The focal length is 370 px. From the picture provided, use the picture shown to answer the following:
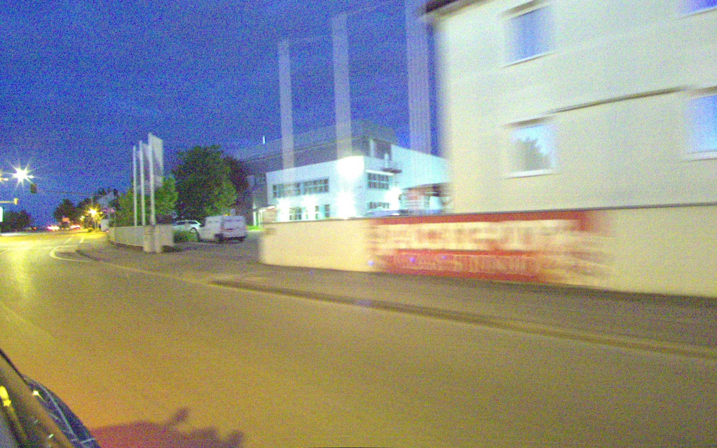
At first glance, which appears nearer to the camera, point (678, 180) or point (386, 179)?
point (678, 180)

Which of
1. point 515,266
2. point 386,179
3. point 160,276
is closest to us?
point 515,266

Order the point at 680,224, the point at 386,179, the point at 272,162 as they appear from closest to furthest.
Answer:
the point at 680,224
the point at 386,179
the point at 272,162

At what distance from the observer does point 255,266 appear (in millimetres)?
13186

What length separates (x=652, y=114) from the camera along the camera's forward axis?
8172 millimetres

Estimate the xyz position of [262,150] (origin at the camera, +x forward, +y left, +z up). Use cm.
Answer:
(5749, 1396, 1086)

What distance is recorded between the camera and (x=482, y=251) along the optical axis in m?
8.16

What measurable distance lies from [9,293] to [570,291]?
1373cm

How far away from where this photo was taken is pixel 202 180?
1831 inches

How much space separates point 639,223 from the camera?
648 cm

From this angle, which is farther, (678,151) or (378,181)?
(378,181)

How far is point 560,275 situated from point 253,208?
2018 inches

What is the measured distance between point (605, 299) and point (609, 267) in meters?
0.62

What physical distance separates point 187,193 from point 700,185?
49857 millimetres

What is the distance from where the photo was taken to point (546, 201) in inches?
375

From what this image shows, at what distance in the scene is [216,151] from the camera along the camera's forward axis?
169 feet

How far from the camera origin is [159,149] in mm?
23416

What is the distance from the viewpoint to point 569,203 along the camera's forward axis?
918 cm

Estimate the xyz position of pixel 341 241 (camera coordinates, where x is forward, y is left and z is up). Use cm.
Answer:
(1067, 34, -52)

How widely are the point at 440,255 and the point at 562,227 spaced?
260 cm

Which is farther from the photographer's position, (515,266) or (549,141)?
(549,141)

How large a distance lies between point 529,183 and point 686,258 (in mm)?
4071

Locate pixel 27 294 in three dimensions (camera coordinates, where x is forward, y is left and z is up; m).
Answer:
(9.83, 8.58, -1.83)
